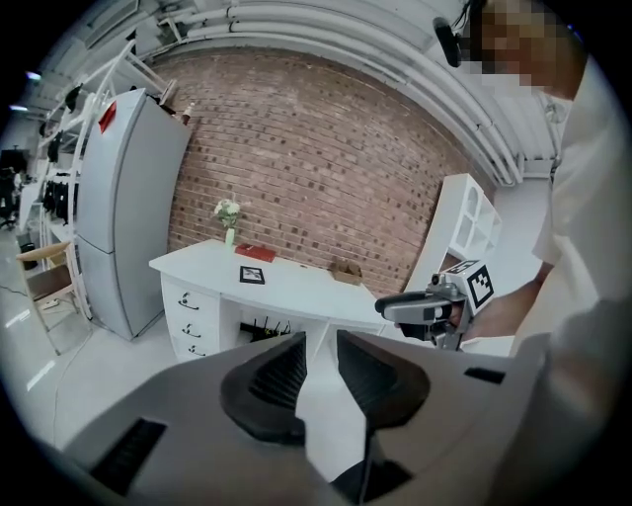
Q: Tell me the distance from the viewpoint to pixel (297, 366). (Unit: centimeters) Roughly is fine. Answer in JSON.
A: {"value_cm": 9}
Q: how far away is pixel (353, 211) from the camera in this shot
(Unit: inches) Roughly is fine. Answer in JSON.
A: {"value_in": 44}
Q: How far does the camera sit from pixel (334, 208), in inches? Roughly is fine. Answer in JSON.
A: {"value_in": 43}
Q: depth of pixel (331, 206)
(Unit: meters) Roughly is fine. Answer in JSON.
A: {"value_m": 1.07}
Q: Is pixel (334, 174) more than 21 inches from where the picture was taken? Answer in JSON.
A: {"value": true}
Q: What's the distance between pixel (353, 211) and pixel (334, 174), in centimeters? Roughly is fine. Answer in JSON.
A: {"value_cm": 31}
